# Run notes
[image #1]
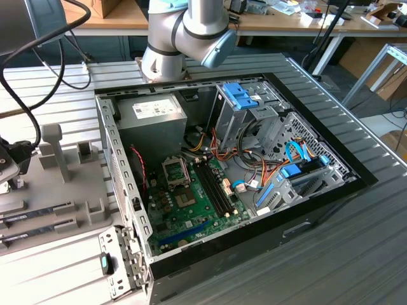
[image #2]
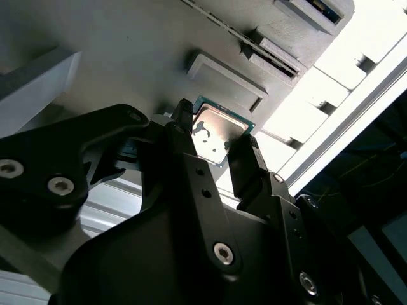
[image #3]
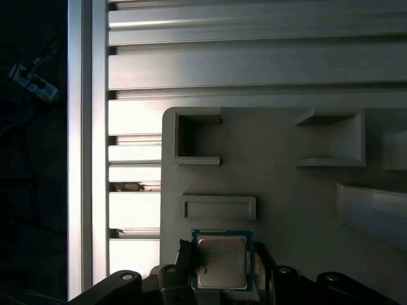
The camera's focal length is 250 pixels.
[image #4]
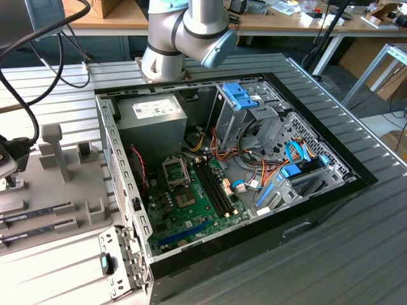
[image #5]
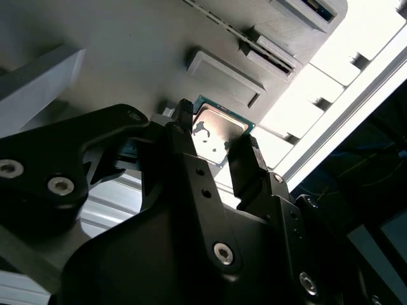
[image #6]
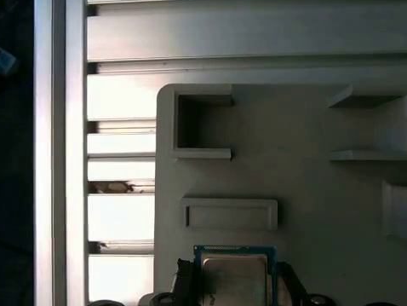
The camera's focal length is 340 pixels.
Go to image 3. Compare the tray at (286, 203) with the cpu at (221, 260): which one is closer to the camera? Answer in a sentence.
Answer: The cpu is closer.
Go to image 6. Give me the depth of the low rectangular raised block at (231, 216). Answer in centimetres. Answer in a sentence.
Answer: It's roughly 20.2 cm from the lens.
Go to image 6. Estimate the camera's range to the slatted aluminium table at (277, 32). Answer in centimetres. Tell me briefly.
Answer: Looks like 21.7 cm.
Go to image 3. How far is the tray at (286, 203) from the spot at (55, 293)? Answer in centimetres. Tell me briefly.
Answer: Straight line: 123.3 cm.
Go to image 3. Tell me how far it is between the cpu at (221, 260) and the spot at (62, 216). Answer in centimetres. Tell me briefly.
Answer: Roughly 110.8 cm in a straight line.
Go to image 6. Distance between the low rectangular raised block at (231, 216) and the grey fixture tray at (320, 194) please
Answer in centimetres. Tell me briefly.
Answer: roughly 5.7 cm
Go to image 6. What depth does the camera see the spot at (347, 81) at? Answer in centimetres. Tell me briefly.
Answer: Close to 21.4 cm.
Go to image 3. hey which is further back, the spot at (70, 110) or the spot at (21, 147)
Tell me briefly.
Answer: The spot at (21, 147), by depth.
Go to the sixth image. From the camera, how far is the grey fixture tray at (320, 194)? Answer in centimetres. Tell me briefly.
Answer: Maybe 20.7 cm.
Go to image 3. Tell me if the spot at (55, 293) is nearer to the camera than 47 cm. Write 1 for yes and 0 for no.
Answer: 0
